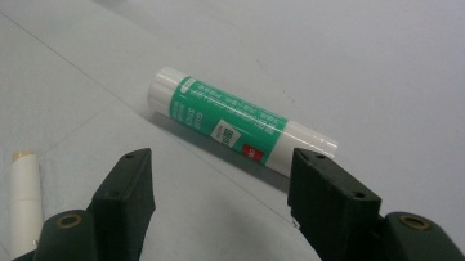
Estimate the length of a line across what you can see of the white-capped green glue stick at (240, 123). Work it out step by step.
Real size ≈ 2.4 cm
Endpoints: (229, 147), (250, 103)
Size in pixels = √((250 − 229)² + (147 − 103)²) = 49 px
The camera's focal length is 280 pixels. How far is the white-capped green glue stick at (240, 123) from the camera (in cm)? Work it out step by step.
Distance = focal length × real size / size in pixels = 280 × 2.4 / 49 = 13.7 cm
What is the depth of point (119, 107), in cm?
16.7
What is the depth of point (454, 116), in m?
0.174
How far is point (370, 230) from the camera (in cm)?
7.0
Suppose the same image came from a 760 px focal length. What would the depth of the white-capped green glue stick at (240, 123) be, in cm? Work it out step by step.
Distance = focal length × real size / size in pixels = 760 × 2.4 / 49 = 37.2 cm
